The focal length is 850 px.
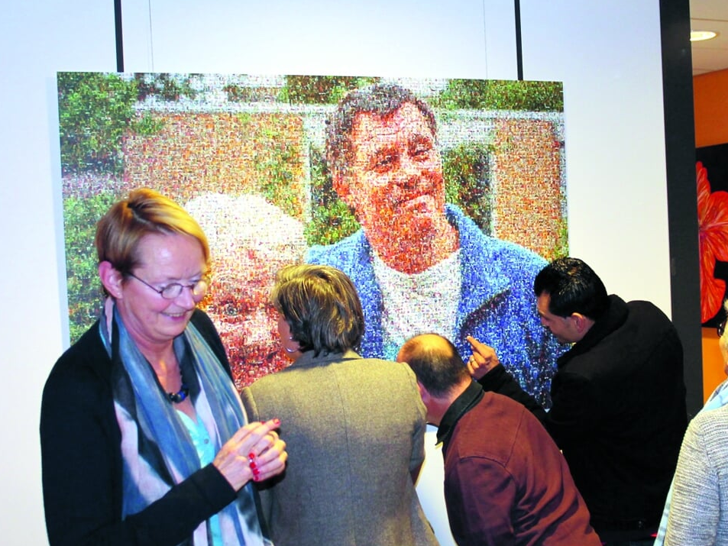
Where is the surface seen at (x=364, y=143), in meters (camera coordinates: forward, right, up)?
(2.76, 0.00, 0.42)

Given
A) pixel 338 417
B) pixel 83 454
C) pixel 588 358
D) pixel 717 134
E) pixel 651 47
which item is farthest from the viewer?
pixel 717 134

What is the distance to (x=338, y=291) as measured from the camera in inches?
84.0

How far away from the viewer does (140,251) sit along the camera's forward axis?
159 centimetres

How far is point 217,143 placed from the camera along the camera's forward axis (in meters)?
2.60

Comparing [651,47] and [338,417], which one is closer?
[338,417]

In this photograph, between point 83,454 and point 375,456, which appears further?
point 375,456

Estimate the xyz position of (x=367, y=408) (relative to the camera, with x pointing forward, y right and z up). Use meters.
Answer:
(2.02, 0.01, -0.32)

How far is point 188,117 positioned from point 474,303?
1.10 m

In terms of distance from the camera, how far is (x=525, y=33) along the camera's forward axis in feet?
9.86

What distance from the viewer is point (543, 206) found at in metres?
2.96

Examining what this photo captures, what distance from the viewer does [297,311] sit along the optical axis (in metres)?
2.09

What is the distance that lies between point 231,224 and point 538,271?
1.07 meters

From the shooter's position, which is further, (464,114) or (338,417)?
(464,114)

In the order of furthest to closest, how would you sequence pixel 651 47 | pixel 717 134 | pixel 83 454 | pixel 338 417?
pixel 717 134 > pixel 651 47 > pixel 338 417 > pixel 83 454

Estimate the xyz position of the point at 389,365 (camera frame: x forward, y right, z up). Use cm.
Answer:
(212, 7, -23)

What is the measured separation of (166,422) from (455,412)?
784 mm

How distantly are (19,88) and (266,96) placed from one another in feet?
2.28

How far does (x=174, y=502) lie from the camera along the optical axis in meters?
1.53

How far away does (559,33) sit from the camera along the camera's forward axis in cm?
305

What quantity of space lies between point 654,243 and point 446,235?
88 cm

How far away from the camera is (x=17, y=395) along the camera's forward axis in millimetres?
2484

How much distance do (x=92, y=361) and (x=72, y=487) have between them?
22cm
